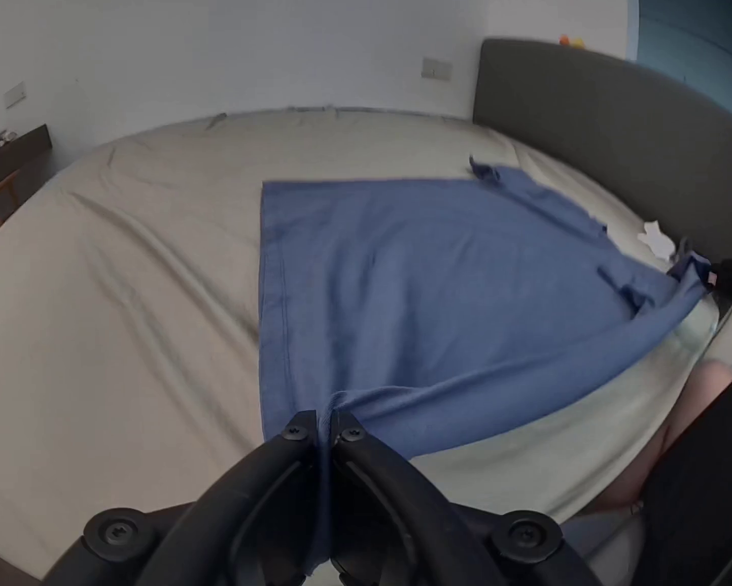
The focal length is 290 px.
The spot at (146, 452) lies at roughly 15.1 centimeters from the camera.
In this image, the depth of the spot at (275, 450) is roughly 7.8 centimeters.
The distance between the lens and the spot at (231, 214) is 39.8 centimeters.
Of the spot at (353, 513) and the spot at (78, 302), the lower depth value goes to the spot at (353, 513).
